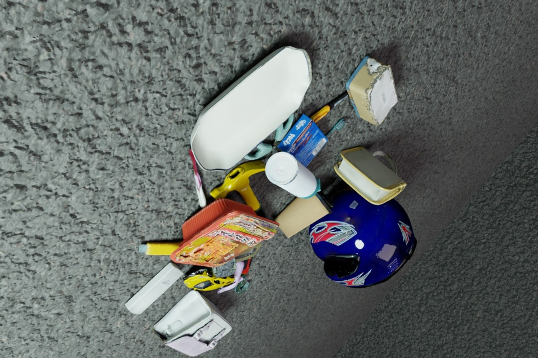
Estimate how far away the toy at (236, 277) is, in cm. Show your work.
Opposite edges: (242, 261), (221, 293)
True span across the line of sight ≈ 9.7 cm
Apparent span = √((242 - 221)² + (293 - 261)²) = 38 px
Focal length ≈ 520 px
Depth = focal length · true span / apparent span = 520 · 9.7 / 38 = 132.7 cm
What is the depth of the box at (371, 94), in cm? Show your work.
Opposite edges: (390, 67), (356, 114)
True span across the line of sight ≈ 12.9 cm
Apparent span = √((390 - 356)² + (114 - 67)²) = 58 px
Depth = focal length · true span / apparent span = 520 · 12.9 / 58 = 115.7 cm
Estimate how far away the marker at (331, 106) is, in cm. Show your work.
Opposite edges: (312, 120), (347, 93)
True span across the line of sight ≈ 9.5 cm
Apparent span = √((347 - 312)² + (120 - 93)²) = 44 px
Depth = focal length · true span / apparent span = 520 · 9.5 / 44 = 112.3 cm
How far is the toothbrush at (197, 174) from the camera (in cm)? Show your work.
Opposite edges: (191, 149), (203, 207)
True span across the line of sight ≈ 11.1 cm
Apparent span = √((203 - 191)² + (207 - 149)²) = 59 px
Depth = focal length · true span / apparent span = 520 · 11.1 / 59 = 97.8 cm
